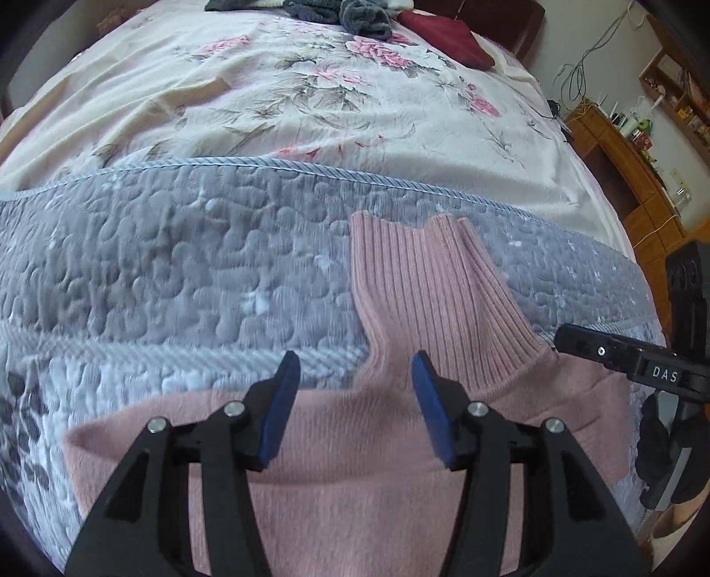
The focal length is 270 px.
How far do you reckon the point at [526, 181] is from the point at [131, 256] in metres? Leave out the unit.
0.47
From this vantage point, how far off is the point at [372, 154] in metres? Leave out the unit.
0.24
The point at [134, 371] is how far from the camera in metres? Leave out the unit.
0.13
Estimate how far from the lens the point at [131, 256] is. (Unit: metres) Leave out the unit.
0.14
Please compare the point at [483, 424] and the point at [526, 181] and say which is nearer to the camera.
point at [483, 424]
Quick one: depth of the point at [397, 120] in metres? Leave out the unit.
0.31
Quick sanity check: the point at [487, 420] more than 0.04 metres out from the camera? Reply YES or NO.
YES.
